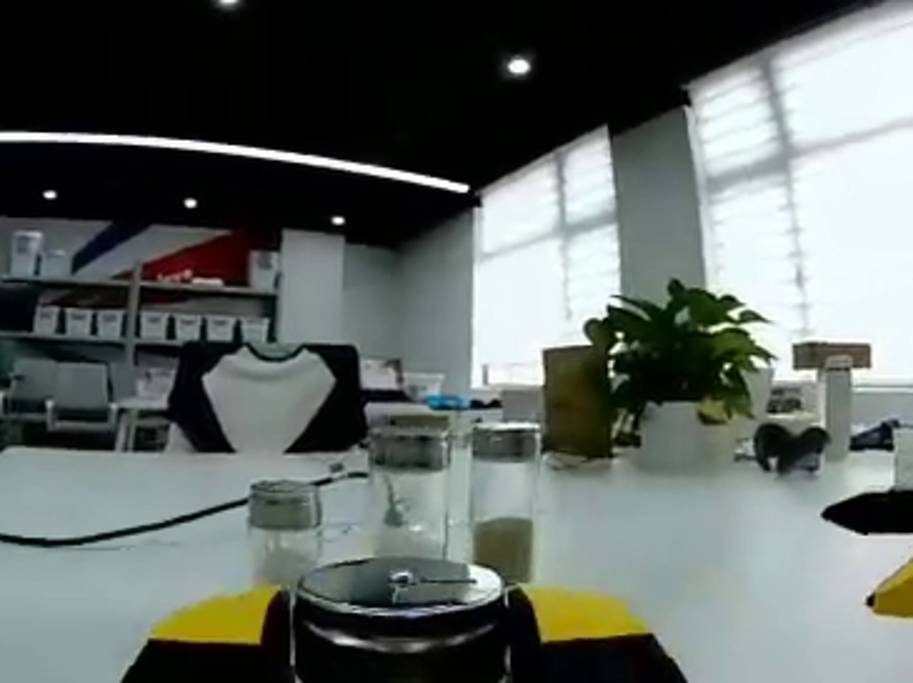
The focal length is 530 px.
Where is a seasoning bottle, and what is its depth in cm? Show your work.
Pixel: (506, 451)
Edge pixels: (471, 502), (534, 502)
Size in pixels = 534 - 471 = 63 px
Real size ≈ 4.8 cm
Distance = focal length * real size / size in pixels = 530 * 4.8 / 63 = 40.4 cm
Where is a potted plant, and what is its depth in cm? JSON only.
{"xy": [684, 354], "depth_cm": 88.8}
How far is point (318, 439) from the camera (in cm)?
117.4
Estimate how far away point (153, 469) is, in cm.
78.9
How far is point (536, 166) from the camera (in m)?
3.837
